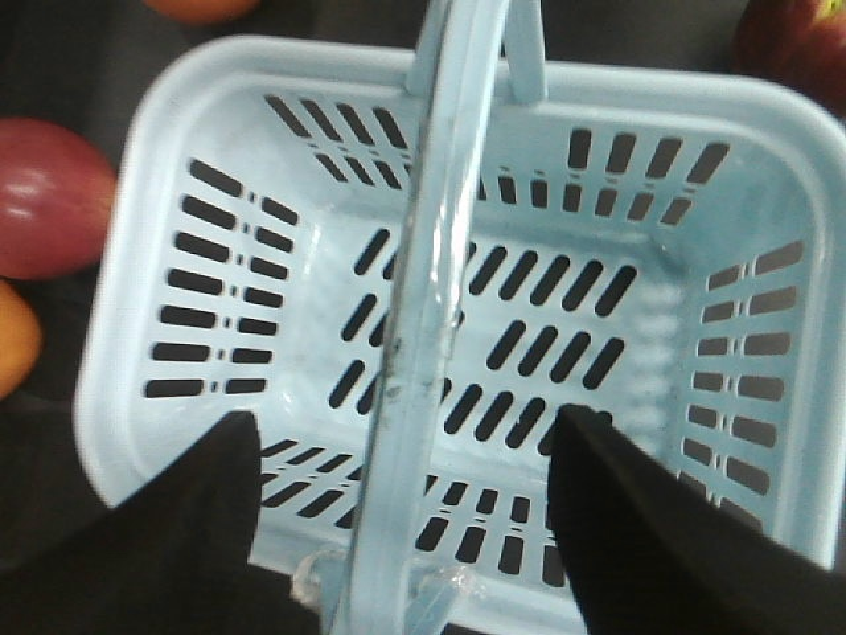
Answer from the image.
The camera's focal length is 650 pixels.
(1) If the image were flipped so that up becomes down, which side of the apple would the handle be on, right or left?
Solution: right
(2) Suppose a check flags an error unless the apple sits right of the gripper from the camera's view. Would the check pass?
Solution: no
